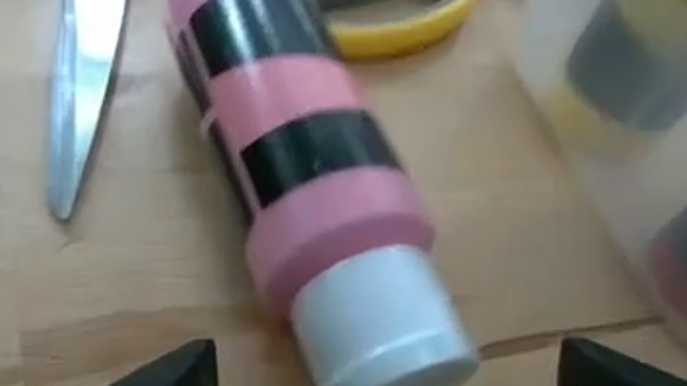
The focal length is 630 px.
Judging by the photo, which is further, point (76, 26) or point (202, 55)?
point (76, 26)

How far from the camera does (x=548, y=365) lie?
0.436ft

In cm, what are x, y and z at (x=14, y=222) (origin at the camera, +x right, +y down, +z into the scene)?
(-6.4, 0.6, 12.2)

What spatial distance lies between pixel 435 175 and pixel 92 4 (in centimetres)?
9.6

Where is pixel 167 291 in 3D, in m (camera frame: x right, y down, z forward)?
(-0.034, 0.019, 0.121)

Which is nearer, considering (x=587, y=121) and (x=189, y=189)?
(x=189, y=189)

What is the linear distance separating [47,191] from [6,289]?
2.4cm

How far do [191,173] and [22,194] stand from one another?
34 millimetres

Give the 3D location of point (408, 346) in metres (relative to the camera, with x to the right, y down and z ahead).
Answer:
(0.010, 0.024, 0.096)

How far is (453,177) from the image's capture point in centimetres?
16.1

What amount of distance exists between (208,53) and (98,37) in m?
0.045

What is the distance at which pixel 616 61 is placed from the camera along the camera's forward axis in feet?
0.522

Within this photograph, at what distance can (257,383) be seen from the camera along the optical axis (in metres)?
0.114

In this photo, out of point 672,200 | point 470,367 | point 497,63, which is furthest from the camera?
point 497,63

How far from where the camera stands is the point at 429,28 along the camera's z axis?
7.23 inches

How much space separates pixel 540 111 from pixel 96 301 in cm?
13.3

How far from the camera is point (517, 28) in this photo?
0.212 m

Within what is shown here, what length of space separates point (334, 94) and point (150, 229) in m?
0.047

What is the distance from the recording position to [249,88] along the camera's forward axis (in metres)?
0.117

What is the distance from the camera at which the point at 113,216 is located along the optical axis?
12.9 cm

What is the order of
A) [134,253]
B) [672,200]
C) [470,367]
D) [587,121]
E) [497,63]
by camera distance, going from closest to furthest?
[470,367] → [134,253] → [672,200] → [587,121] → [497,63]

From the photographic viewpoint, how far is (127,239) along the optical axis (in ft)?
0.414

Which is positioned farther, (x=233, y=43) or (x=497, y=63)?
(x=497, y=63)
